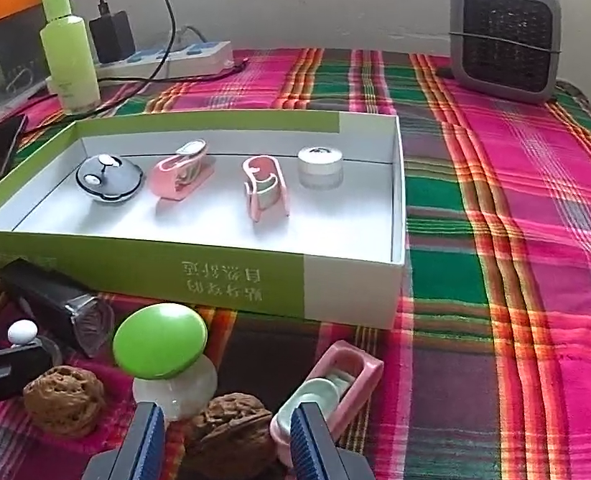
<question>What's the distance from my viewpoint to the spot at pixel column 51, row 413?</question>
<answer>I'd say 125 millimetres.</answer>
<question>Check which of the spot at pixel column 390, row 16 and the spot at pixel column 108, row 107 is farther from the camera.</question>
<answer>The spot at pixel column 390, row 16 is further away.</answer>
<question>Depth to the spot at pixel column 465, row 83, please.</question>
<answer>The spot at pixel column 465, row 83 sits about 431 millimetres away.</answer>
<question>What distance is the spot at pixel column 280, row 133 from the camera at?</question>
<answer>Maybe 291 millimetres.</answer>
